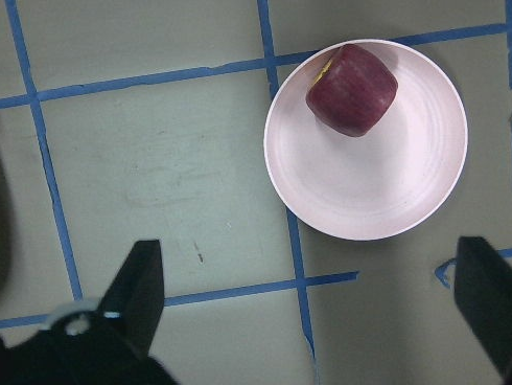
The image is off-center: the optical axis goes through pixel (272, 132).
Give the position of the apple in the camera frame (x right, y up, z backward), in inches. (2.6, 1.4, -16.1)
